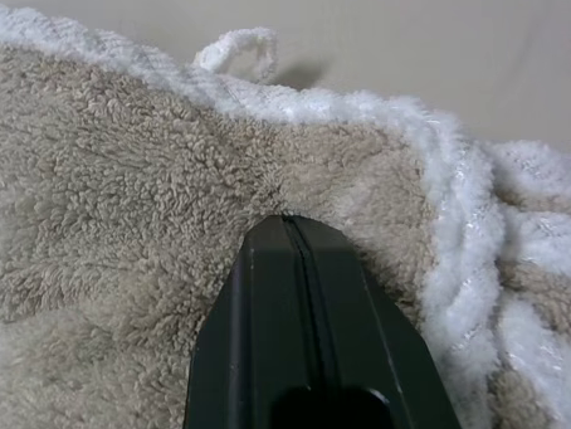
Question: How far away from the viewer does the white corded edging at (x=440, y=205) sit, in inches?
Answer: 4 in

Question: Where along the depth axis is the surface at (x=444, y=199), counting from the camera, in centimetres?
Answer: 9 cm

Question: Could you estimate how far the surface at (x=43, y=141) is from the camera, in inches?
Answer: 4 in

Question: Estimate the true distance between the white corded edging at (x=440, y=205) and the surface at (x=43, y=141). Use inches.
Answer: 3 in

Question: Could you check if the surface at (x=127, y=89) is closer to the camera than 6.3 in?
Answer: Yes

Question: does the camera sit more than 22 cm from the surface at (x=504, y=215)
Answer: No

